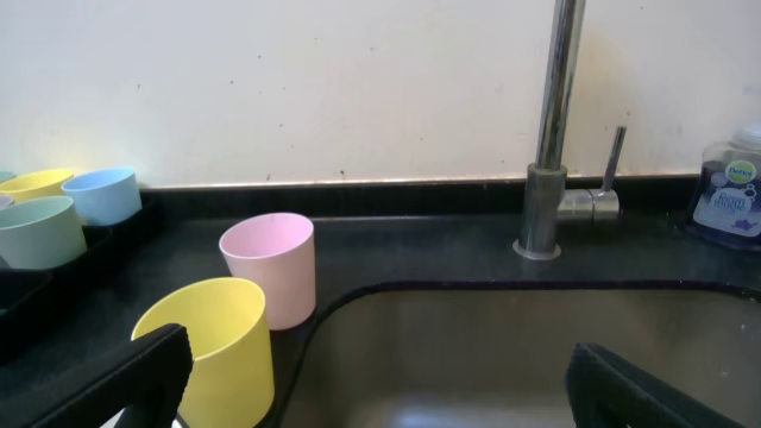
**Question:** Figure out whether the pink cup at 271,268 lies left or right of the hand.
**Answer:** left

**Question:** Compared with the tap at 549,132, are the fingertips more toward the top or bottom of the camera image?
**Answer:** bottom

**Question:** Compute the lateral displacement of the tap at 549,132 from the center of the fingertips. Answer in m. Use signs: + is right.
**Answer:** 0.137

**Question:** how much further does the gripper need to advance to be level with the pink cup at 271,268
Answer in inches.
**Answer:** 6.0

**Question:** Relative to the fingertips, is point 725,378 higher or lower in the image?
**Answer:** lower

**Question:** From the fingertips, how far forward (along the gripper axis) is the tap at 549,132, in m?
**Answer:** 0.281

